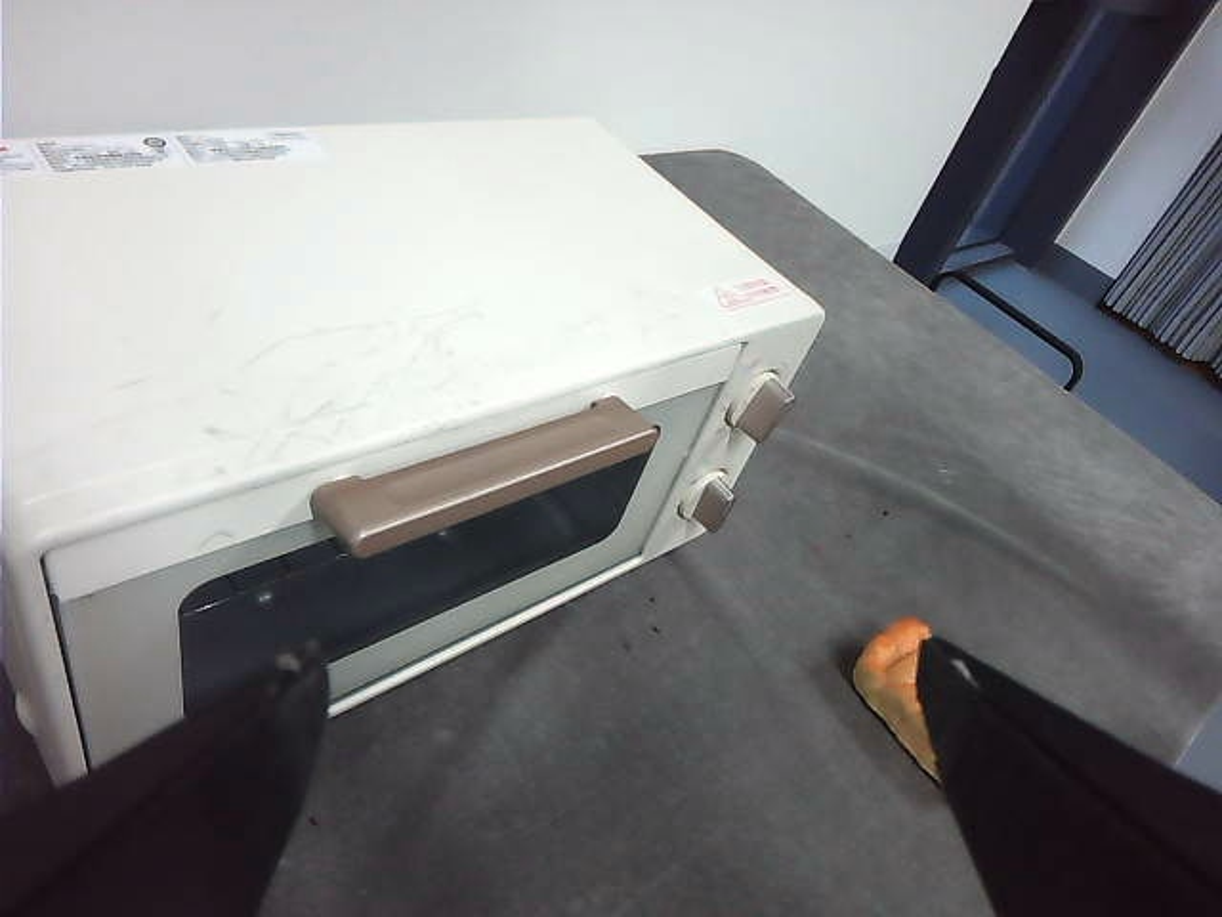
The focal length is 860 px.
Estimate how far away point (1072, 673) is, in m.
0.611
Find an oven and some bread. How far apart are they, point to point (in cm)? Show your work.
Oven: at (382, 327), depth ~ 32.6 cm
Bread: at (894, 679), depth ~ 51.9 cm
Gap across the image ~ 31.0 cm
Depth gap = 51.9 - 32.6 = 19.3 cm
Straight-line distance = sqrt(gap across the image**2 + depth gap**2) = sqrt(31.0**2 + 19.3**2) = 36.5 cm
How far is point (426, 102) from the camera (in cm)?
78.8
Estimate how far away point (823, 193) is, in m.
1.374
